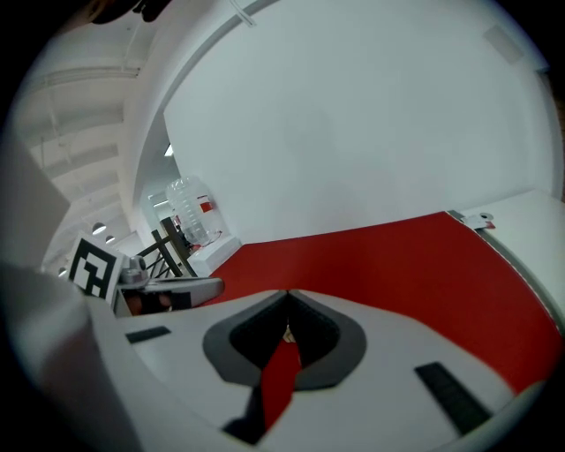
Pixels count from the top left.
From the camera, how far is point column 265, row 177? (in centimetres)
~64.1 centimetres
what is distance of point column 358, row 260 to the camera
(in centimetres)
~39.1 centimetres
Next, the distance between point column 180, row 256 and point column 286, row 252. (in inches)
~85.8 inches
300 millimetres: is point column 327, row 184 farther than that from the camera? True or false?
true
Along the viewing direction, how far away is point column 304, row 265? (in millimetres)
~482 millimetres
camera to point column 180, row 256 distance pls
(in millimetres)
~1863 millimetres
